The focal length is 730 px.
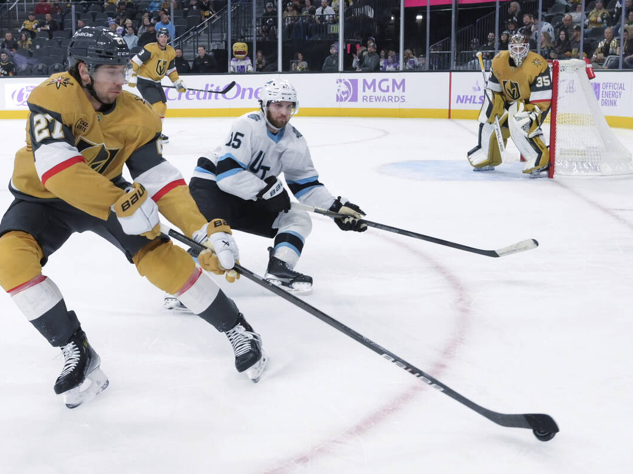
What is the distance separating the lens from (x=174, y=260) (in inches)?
77.6

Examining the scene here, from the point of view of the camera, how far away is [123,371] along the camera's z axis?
2.13 meters

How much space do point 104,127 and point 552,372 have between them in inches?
57.1

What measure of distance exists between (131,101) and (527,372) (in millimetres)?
1386

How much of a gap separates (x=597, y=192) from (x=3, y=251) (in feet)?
13.6

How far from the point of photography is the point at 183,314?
2622mm

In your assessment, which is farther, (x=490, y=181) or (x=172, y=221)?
(x=490, y=181)

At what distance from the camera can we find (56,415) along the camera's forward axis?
6.08ft

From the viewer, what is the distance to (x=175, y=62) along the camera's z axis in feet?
38.0

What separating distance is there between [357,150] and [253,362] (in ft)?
17.8

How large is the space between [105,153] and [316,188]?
1.16m

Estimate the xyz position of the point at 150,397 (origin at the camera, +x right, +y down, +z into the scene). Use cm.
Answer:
(-45, 43, 195)

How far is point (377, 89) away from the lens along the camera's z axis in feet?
35.9

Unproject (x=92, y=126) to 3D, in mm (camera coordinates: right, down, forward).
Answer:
(-603, -298, 1940)

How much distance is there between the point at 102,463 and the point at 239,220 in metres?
1.57

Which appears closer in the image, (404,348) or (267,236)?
(404,348)

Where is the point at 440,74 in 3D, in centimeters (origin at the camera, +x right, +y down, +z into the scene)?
(181, -237, 1062)

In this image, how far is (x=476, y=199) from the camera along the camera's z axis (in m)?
4.80

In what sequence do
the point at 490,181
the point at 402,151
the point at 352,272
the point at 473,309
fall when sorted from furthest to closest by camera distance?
the point at 402,151
the point at 490,181
the point at 352,272
the point at 473,309

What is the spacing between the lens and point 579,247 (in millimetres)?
3554

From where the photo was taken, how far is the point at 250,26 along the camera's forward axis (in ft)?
37.6

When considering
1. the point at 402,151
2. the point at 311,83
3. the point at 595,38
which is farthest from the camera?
the point at 311,83
